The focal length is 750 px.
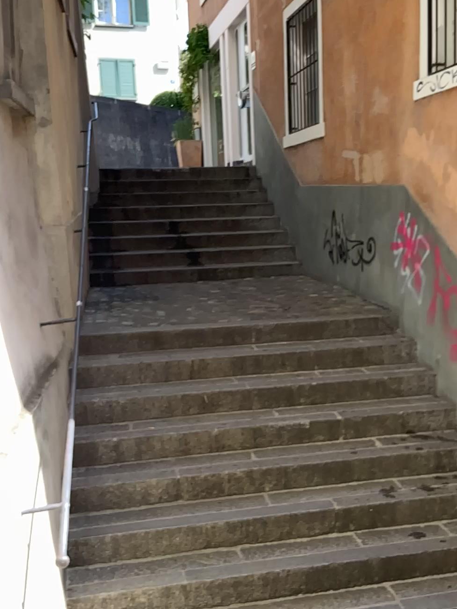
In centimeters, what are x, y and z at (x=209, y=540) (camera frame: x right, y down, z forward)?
(-10, 128, 407)

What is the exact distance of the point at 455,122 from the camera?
15.9ft

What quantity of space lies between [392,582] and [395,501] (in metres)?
0.53

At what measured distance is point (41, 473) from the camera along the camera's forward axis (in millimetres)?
3501

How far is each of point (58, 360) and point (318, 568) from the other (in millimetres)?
2019

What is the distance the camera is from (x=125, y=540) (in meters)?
4.06

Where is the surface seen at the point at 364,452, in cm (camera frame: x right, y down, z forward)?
(85, 92, 464)

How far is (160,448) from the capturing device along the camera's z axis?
4.58m

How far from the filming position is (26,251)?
180 inches

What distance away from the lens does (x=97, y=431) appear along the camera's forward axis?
15.3ft

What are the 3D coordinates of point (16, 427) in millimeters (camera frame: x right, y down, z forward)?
(-896, 522, 3212)

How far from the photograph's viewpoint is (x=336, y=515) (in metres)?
4.26

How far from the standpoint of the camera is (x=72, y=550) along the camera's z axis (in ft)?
13.1

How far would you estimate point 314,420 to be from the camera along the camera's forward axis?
4.87 metres
